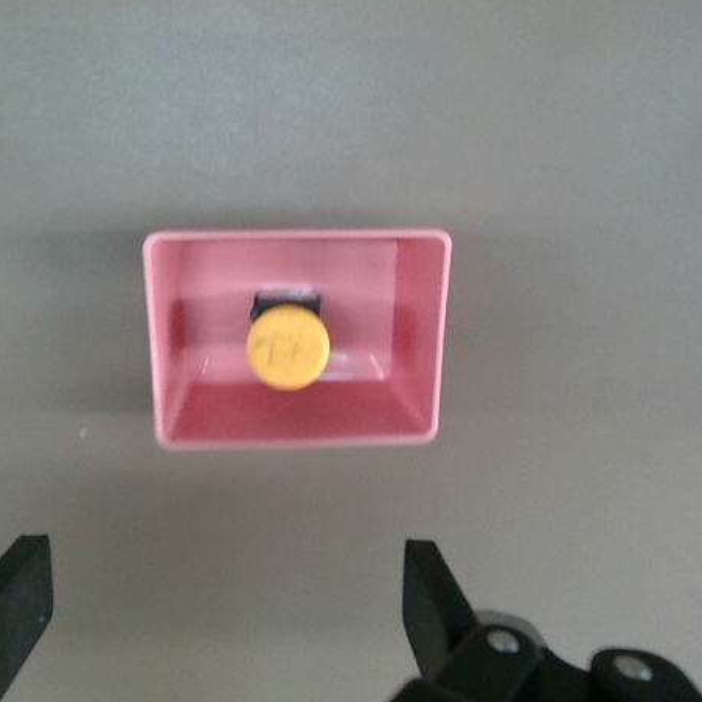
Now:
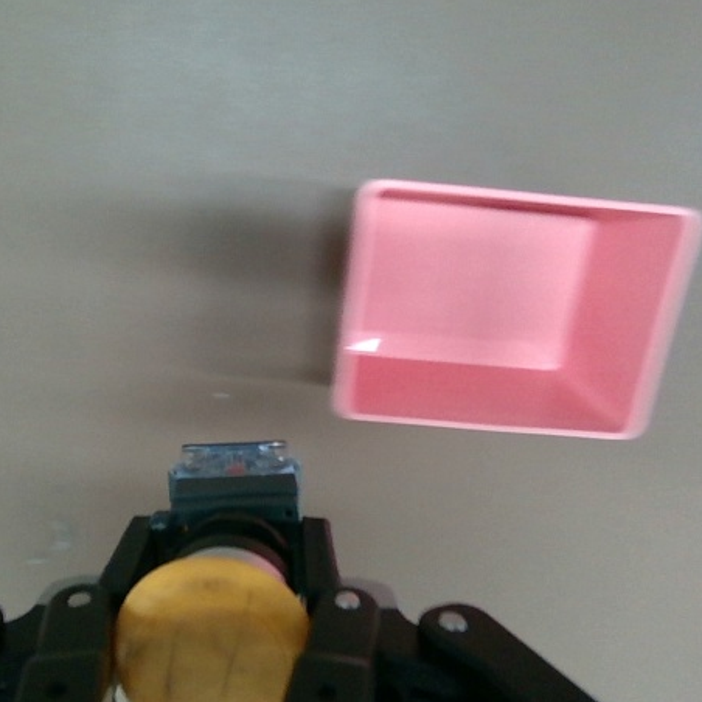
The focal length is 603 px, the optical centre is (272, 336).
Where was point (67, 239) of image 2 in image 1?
out of view
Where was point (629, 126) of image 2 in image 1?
[417, 152]
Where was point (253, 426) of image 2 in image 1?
[117, 457]
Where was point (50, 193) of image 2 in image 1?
out of view
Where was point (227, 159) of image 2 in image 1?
[52, 218]
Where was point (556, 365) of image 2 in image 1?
[385, 375]
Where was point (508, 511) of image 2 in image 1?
[369, 512]
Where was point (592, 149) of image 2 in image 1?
[386, 176]
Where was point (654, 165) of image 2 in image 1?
[446, 184]
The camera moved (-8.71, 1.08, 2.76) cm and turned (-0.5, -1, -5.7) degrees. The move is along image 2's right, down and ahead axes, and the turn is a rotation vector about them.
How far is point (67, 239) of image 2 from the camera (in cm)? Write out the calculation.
Same point in image 1: out of view, so can't triangulate
Depth by eye ~ 32.3 cm
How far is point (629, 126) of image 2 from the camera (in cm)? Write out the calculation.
Same point in image 1: (417, 152)
Lens distortion: small
With the camera's turn undone = (417, 152) rotated by (0.5, 1, 5.7) degrees = (447, 161)
Disparity in x = 447 - 629 = -182 px
Pixels from centre = 447 - 272 = 175 px
Depth = (focal length * move right - pixels from centre * move ahead) / disparity = (603 * (-8.71) - 175 * 2.76) / (-182) = (-5252.13 - 483) / (-182) = -5735.13 / (-182) = 31.5 cm
